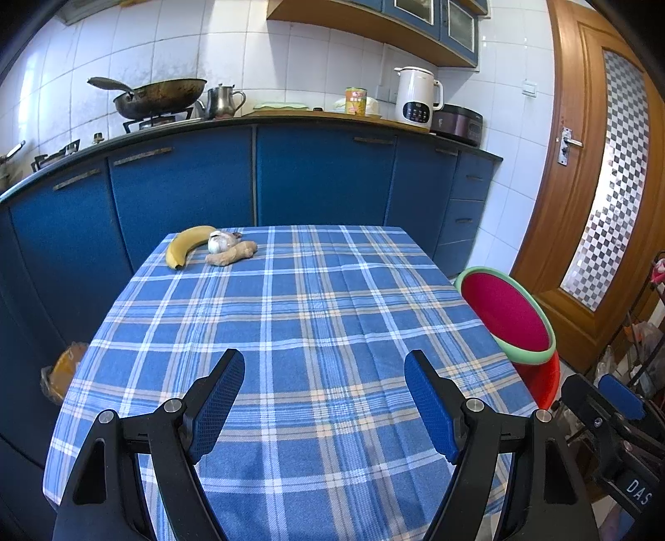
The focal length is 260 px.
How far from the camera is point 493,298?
1.634 ft

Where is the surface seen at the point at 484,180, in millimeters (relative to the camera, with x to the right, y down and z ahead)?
(833, -547, 1090)

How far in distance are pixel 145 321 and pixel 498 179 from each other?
156.5cm

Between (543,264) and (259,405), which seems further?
(543,264)

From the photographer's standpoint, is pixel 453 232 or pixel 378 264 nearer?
pixel 378 264

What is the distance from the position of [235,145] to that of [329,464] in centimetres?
65.4

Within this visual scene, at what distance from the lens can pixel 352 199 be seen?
2.607 feet

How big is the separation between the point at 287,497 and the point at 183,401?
0.474 ft

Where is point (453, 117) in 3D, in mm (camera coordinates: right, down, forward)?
(651, -858, 993)

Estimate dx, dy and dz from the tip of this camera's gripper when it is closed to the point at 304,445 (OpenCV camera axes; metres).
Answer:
(-0.019, 0.101, 0.055)

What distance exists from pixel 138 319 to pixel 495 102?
1.691 metres

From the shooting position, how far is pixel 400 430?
19.9cm

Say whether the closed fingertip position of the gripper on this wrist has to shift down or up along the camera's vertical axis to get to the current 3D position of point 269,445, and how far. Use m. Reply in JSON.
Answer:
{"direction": "down", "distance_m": 0.100}

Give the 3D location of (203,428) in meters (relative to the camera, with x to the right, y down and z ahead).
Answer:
(-0.040, 0.047, 0.067)

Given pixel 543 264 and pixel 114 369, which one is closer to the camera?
pixel 114 369

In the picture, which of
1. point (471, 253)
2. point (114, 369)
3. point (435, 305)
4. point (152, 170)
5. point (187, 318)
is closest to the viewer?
point (114, 369)

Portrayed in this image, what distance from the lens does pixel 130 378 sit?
0.678ft

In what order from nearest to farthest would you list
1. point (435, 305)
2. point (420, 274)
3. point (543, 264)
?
1. point (435, 305)
2. point (420, 274)
3. point (543, 264)

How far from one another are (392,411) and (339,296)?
17.9cm

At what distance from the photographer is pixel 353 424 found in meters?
0.205

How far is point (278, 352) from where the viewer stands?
0.269 m

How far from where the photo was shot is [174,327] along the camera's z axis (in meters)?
0.281

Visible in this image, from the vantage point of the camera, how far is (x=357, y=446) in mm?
187

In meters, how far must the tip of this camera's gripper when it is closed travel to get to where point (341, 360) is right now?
0.144

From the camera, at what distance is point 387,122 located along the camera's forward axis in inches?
26.64

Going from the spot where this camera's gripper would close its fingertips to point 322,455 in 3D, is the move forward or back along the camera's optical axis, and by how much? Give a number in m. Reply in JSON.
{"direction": "forward", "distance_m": 0.048}

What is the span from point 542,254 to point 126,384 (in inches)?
56.67
